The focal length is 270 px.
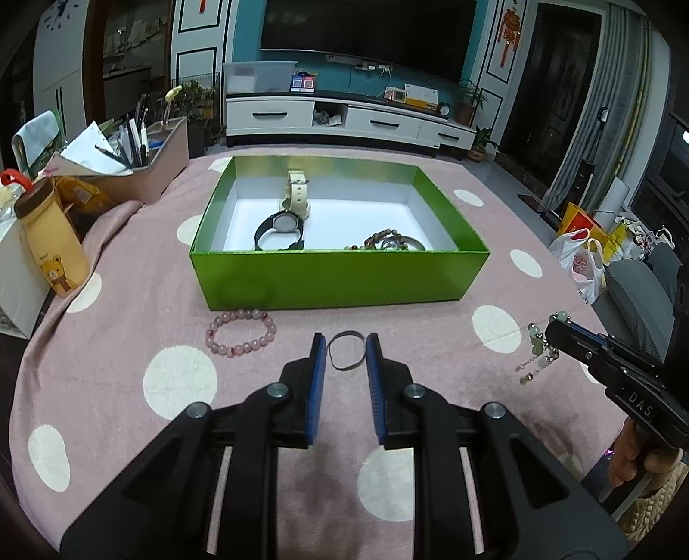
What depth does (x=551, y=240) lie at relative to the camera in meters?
1.434

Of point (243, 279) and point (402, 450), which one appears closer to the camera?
point (402, 450)

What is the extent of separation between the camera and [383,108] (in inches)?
64.77

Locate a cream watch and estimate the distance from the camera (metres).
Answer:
[296,195], 0.304 metres

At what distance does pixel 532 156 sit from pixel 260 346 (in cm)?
332.7

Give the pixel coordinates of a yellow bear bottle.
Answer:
[51,241]

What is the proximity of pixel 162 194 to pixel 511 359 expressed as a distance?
556 millimetres

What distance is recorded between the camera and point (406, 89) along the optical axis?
5.871ft

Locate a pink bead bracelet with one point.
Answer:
[241, 331]

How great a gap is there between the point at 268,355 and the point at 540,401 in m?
0.283

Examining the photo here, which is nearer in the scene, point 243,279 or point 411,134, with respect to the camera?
point 243,279

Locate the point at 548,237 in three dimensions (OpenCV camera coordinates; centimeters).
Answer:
(144.7, -25.2, 145.1)

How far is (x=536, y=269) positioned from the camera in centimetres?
37.0

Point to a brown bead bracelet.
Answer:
(385, 241)

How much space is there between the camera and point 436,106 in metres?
1.896

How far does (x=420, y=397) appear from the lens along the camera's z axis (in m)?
0.075

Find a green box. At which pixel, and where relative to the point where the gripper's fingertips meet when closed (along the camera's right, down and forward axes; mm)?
[339,275], offset (-3, -33, 92)

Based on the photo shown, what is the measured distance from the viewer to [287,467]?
0.487 ft

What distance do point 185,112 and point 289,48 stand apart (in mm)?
866

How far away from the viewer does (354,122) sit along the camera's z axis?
1698 mm

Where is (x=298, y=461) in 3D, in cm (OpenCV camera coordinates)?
(-3.3, 13.5, 15.3)

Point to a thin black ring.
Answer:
(346, 354)

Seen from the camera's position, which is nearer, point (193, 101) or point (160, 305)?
point (160, 305)
